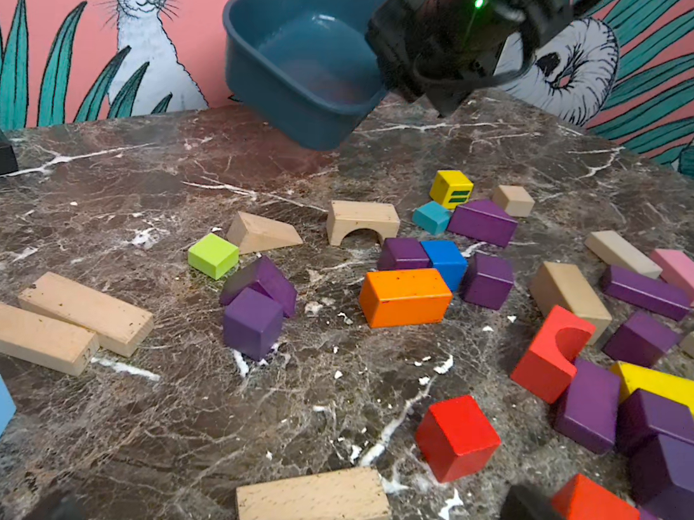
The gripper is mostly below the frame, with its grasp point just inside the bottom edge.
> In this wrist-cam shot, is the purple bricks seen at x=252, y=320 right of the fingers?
Nope.
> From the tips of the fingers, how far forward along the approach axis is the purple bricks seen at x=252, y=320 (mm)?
167
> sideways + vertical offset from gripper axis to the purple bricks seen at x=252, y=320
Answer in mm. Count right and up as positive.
[-23, -63]
